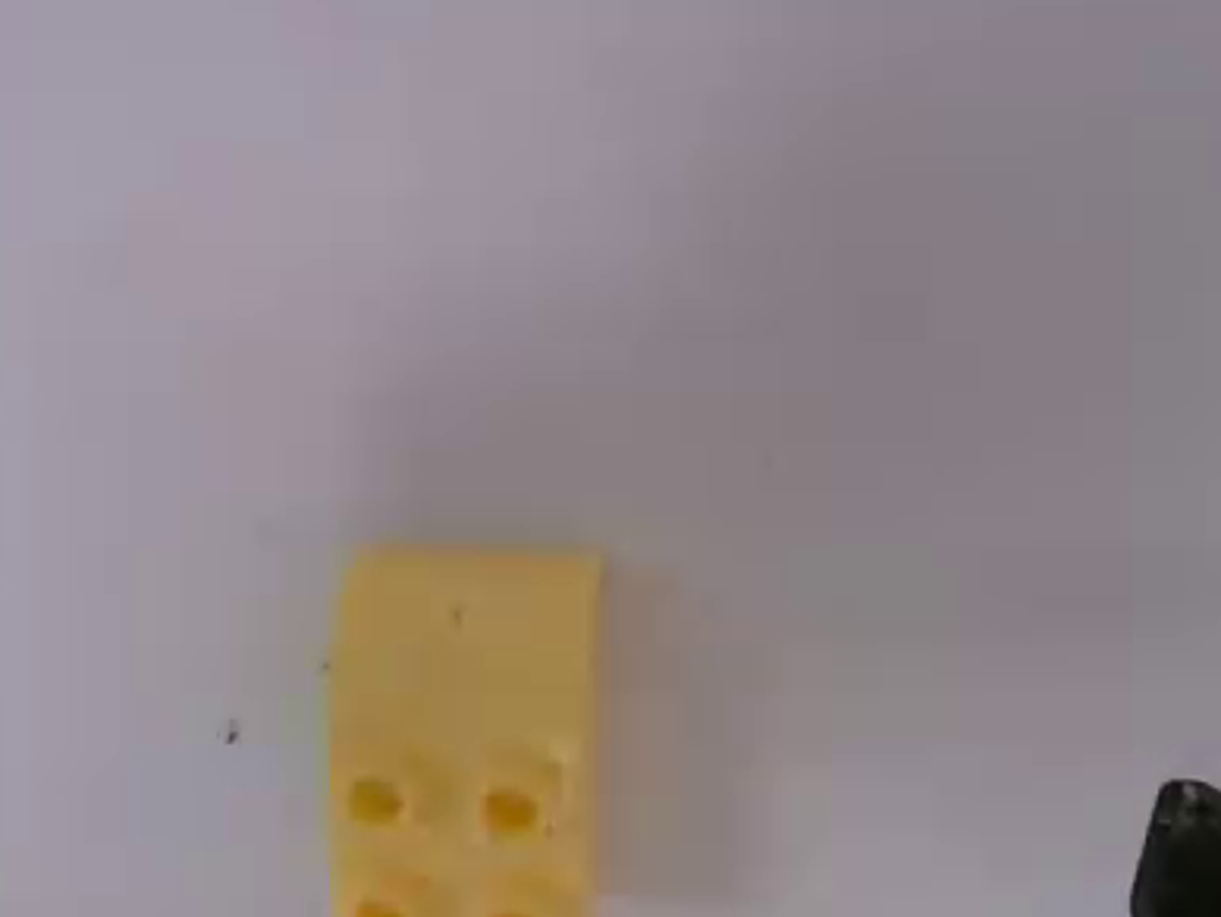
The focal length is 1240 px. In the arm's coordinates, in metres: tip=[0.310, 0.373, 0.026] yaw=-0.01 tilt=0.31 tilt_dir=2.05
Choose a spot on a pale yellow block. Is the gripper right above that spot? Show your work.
Pale yellow block: at (462, 739)
Where the gripper would land: (601, 652)
Gap right in the image ~ -0.015 m
Gap up in the image ~ -0.009 m
Image right, in the arm's axes = (cos(yaw), sin(yaw)) = (cos(-0.01), sin(-0.01)) = (1.000, -0.010)
Image up, in the arm's axes = (-sin(yaw), cos(yaw)) = (0.010, 1.000)
Move = gap right * image right + gap up * image up = -0.015 * (1.000, -0.010) + (-0.009) * (0.010, 1.000) = (-0.015, -0.009) m
New position = tip + move = (0.310, 0.373) + (-0.015, -0.009) = (0.295, 0.364) m
Length of the move = sqrt((-0.015)**2 + (-0.009)**2) = 0.017 m
Lined up (within 0.02 m)? 0.017 < 0.02, so yes
